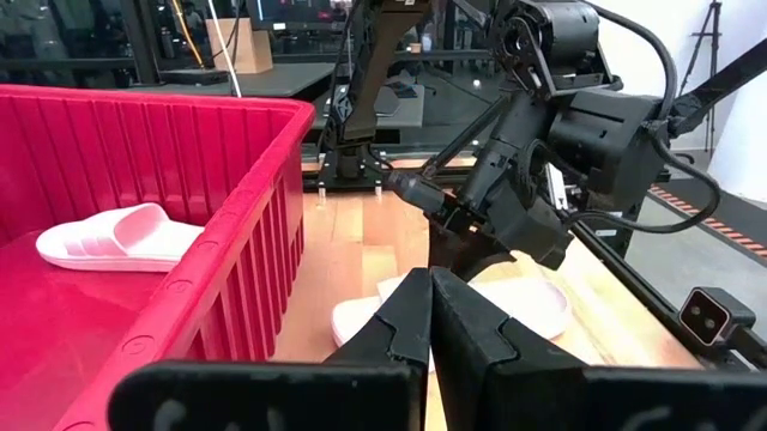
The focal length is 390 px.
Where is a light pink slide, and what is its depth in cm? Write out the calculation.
Pixel: (128, 238)
Edges: (119, 208), (119, 271)
Size in the image = 271 - 208 = 63 px
Actual size ≈ 8.3 cm
Depth = focal length × actual size / size in the image = 390 × 8.3 / 63 = 51.4 cm
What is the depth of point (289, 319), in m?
0.442
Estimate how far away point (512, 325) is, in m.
0.070
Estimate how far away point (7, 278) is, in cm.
47.4
